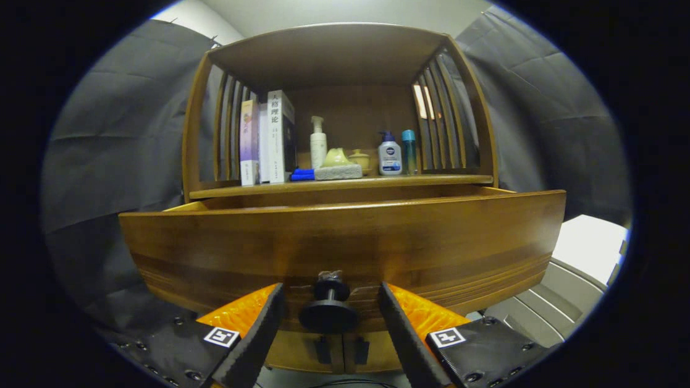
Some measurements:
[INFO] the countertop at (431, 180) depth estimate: 27 cm.
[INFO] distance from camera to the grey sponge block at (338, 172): 29 cm.
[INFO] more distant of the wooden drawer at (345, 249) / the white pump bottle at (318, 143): The white pump bottle.
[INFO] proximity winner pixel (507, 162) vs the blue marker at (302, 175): The blue marker at (302, 175).
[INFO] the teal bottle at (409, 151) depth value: 52 cm.
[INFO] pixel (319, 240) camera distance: 13 cm.
